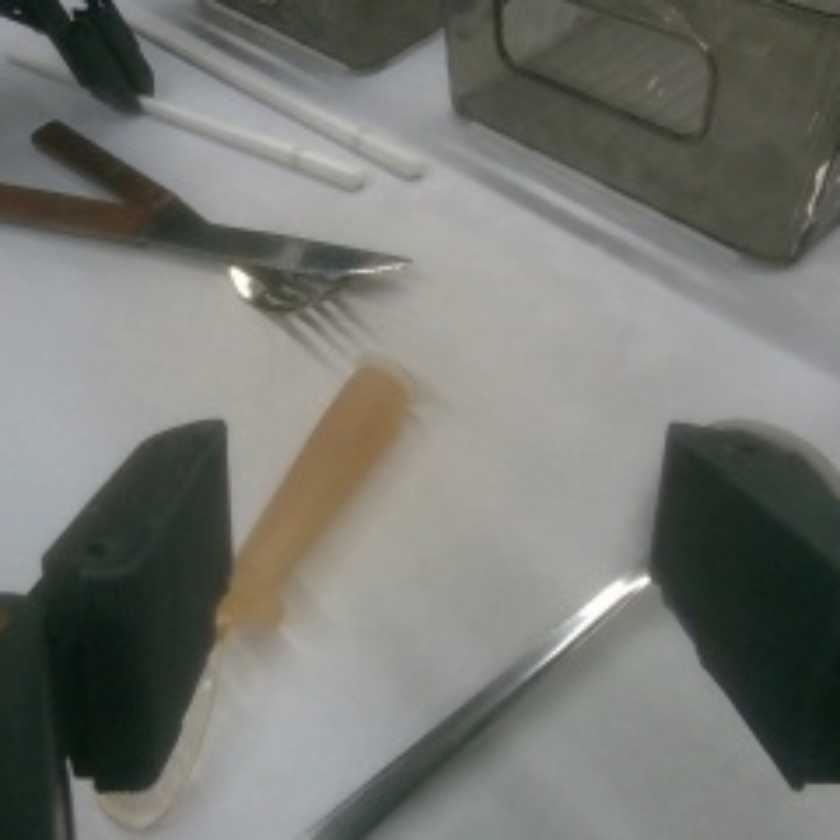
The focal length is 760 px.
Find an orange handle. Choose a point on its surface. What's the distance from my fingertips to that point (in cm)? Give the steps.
Where the fingertips would meet: pixel (434, 465), depth ≈ 11.2 cm
Orange handle: pixel (355, 428), depth ≈ 20.3 cm
Forward = object depth − fingertip depth = 20.3 − 11.2 = 9.1 cm
Right of the fingertips ≈ -1.4 cm
Down from the fingertips ≈ -0.4 cm
Straight-line distance = √(forward² + right² + down²) = √(9.1² + (-1.4)² + (-0.4)²) = 9.2 cm
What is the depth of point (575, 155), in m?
0.27
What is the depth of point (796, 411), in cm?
20.2
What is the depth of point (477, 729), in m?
0.17
